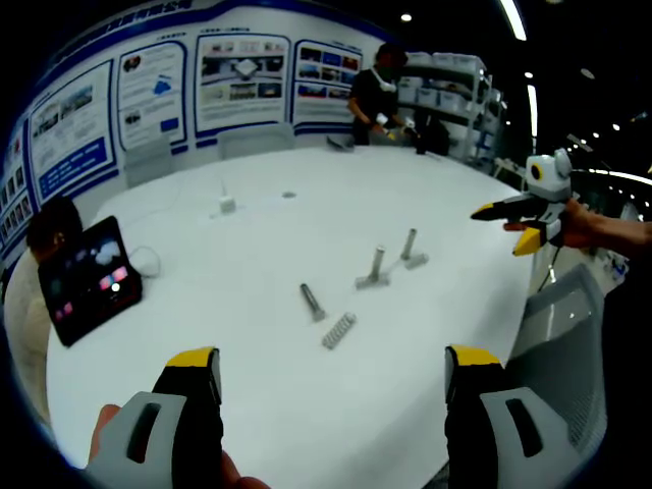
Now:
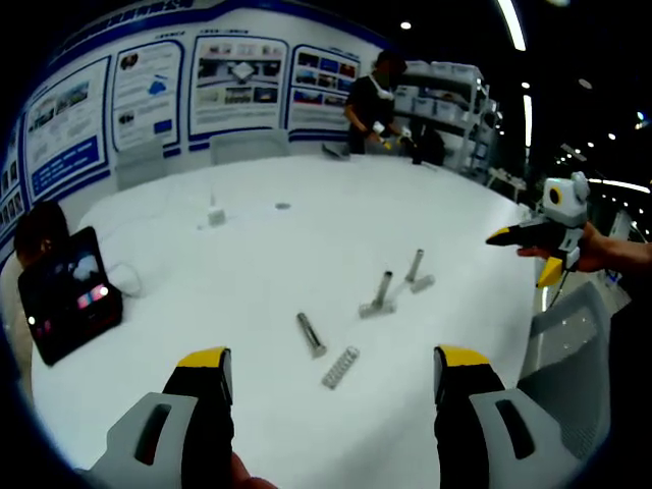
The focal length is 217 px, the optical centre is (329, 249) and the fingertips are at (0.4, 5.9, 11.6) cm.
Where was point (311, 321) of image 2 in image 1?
[312, 290]
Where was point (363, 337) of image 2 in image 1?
[360, 306]
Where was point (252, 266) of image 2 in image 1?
[260, 247]
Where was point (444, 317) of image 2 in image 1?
[439, 292]
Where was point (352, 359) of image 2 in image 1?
[350, 323]
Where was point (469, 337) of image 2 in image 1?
[463, 311]
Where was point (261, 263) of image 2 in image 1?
[268, 244]
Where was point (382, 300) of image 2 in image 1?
[377, 273]
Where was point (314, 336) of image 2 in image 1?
[314, 302]
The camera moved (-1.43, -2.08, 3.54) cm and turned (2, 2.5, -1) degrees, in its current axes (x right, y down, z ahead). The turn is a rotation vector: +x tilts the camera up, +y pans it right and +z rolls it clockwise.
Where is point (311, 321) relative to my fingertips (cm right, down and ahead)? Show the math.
In image 1: (312, 290)
Lens distortion: too large to triangulate
Estimated depth ≈ 25.9 cm
Right of the camera ≈ -2.2 cm
Down from the camera ≈ 9.0 cm
Offset = (right, down, depth) − fingertips = (-2.2, 9.0, 25.9) − (0.4, 5.9, 11.6) = (-2.6, 3.1, 14.3) cm
Is that point where the fingertips would close? no
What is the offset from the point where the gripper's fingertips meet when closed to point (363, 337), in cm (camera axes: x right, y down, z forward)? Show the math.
In image 1: (360, 306)
Lens distortion: too large to triangulate
Estimated depth ≈ 24.6 cm
Right of the camera ≈ 4.1 cm
Down from the camera ≈ 10.7 cm
Offset = (right, down, depth) − fingertips = (4.1, 10.7, 24.6) − (0.4, 5.9, 11.6) = (3.7, 4.8, 13.0) cm
Is that point where the fingertips would close? no
